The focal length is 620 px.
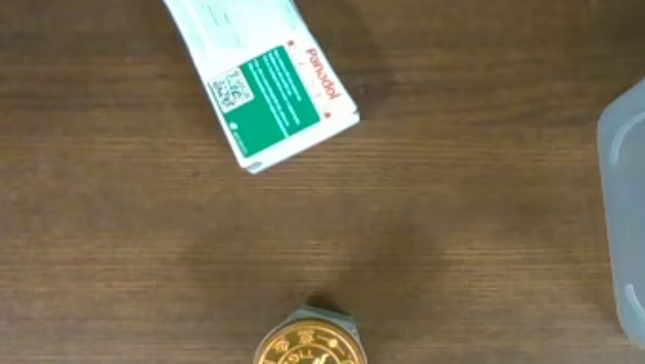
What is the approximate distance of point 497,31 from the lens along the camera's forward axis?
0.915ft

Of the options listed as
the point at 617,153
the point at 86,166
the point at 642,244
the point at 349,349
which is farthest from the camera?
the point at 86,166

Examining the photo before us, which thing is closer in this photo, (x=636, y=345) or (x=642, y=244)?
(x=642, y=244)

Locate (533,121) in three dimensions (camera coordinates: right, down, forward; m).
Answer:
(0.096, -0.028, 0.272)

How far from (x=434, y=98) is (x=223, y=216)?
0.106 metres

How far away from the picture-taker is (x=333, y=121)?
0.811ft

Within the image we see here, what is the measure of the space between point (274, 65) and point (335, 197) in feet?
0.203

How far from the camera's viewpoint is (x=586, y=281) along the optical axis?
0.261 m

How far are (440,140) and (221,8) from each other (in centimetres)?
10.6

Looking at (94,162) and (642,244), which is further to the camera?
(94,162)

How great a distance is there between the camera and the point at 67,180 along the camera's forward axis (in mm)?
279

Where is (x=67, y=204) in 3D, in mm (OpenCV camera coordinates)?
(-107, 10, 277)

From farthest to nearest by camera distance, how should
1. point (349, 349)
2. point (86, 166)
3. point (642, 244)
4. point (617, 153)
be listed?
point (86, 166) > point (617, 153) > point (642, 244) > point (349, 349)

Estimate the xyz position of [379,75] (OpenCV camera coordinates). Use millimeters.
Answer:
(26, -48, 279)

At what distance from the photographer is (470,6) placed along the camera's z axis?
0.281 meters

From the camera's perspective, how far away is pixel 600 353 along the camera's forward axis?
256 mm

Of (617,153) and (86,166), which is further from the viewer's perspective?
(86,166)

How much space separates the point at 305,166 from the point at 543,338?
0.128 m

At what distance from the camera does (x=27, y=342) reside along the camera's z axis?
27.0 cm

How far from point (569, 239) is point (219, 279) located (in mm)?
154

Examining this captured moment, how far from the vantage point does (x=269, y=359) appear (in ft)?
0.689

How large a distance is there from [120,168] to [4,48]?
0.241 feet

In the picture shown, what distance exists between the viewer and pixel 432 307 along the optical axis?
26.3cm
